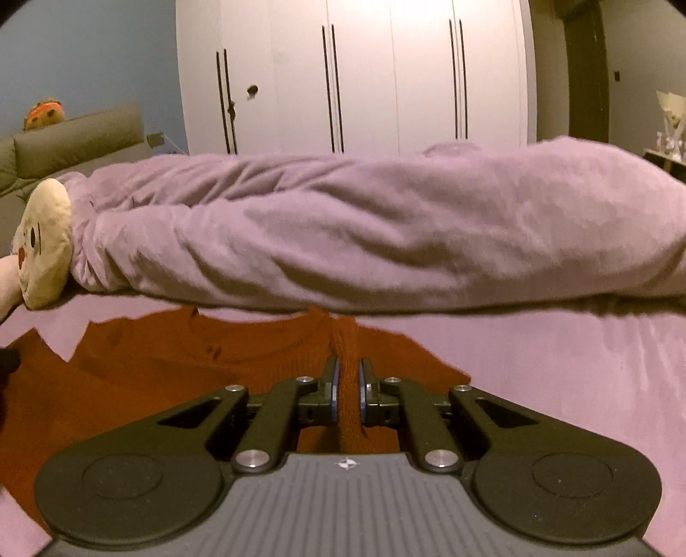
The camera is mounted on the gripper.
Note to self: check how much farther the surface at x=463, y=109 is from the camera than the surface at x=129, y=280. Answer in inches. Format: JSON Answer: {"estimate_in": 47.9}
Note to self: check how much farther the surface at x=561, y=102 is from the camera than the surface at x=320, y=279. Answer in inches. Format: JSON Answer: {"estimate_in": 88.3}
Note to self: check how much farther the surface at x=540, y=206 is from the camera than the surface at x=112, y=457. Answer in inches. Format: JSON Answer: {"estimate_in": 10.3}
What is the distance between the camera and the surface at x=355, y=268 (inches)? Format: JSON Answer: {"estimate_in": 14.6}
I'd like to know the distance between the surface at x=129, y=280 and the surface at x=320, y=279. Answer in inches. Format: JSON Answer: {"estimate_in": 14.5}
Measure the straight-line distance from the surface at x=112, y=457 to the surface at x=561, y=102. Answer in inches. Format: JSON Answer: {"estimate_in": 166.3}
